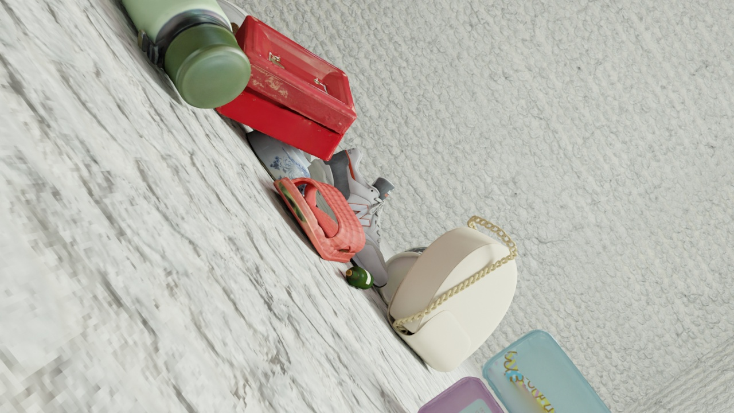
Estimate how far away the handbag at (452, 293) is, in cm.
80.5
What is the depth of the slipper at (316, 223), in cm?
66.0
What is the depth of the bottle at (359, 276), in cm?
66.7
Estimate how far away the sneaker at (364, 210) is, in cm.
85.6
